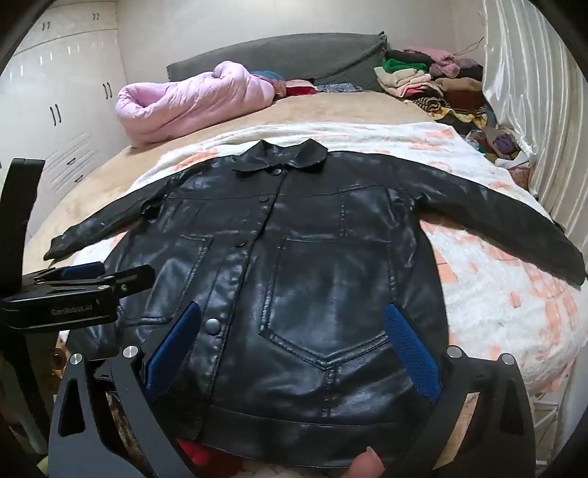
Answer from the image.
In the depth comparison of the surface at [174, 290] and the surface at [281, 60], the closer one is the surface at [174, 290].
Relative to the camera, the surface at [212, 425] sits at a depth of 134 mm.
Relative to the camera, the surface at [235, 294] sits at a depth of 219 mm.
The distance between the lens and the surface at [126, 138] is 1958 mm.
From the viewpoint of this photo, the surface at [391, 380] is 142 mm away.
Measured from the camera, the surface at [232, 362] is 174 mm away.
